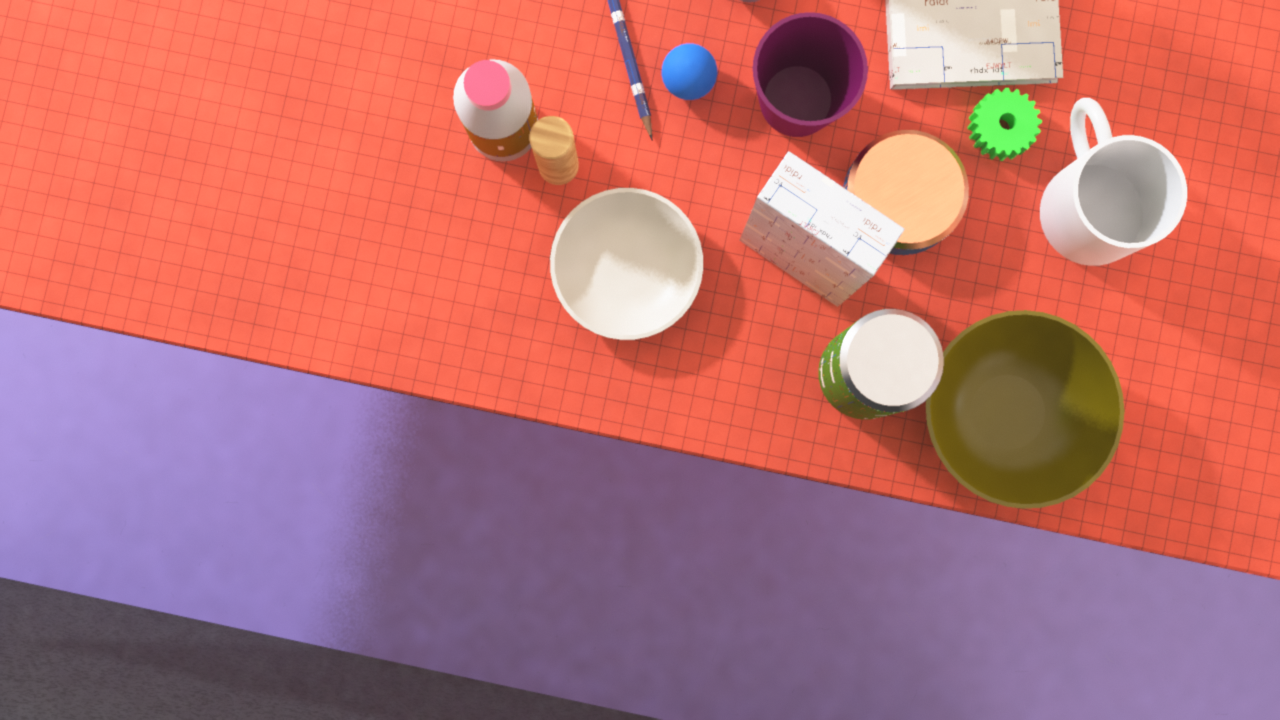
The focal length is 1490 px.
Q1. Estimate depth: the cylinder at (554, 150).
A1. 98.6 cm

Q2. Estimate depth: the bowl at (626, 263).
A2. 106.6 cm

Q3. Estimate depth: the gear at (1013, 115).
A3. 105.9 cm

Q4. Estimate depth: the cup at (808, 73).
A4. 107.7 cm

